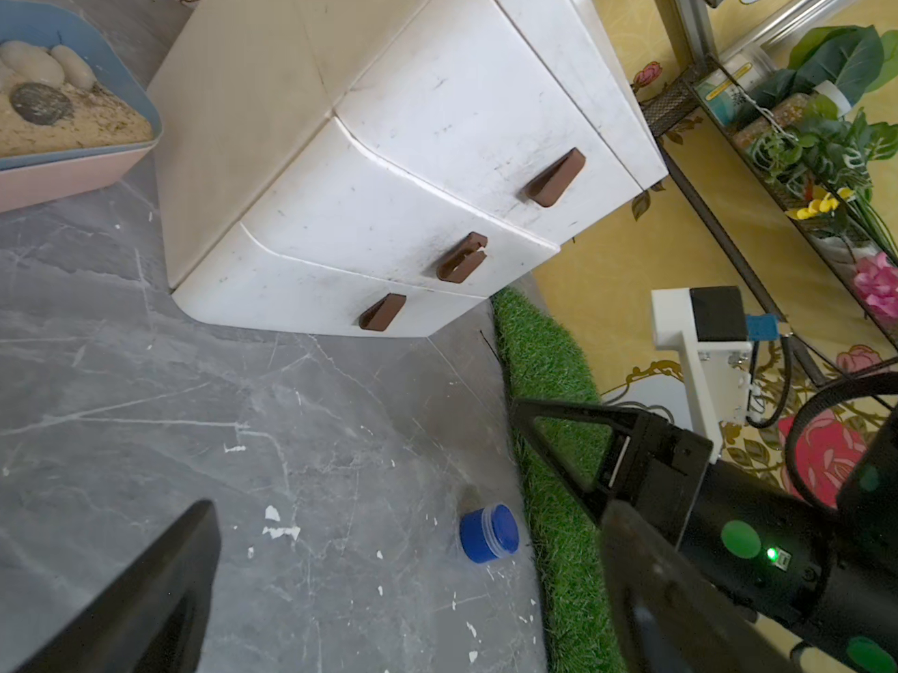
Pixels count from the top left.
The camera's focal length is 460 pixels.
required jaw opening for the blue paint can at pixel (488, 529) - 0.04 m
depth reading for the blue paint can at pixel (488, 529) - 0.34 m
